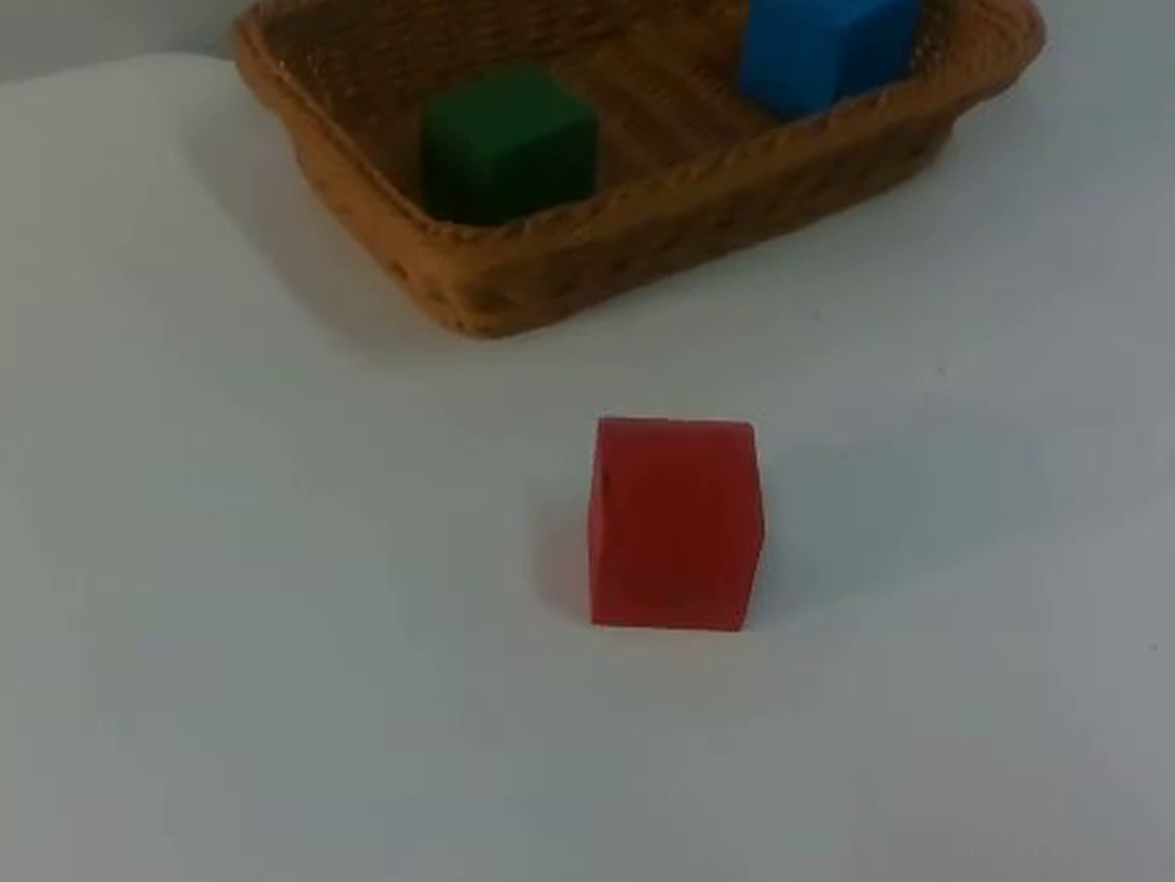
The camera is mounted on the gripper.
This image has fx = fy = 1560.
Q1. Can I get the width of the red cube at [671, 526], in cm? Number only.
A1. 5.2

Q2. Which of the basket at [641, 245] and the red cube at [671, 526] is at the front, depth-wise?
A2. red cube

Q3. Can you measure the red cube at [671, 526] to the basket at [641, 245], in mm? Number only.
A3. 163

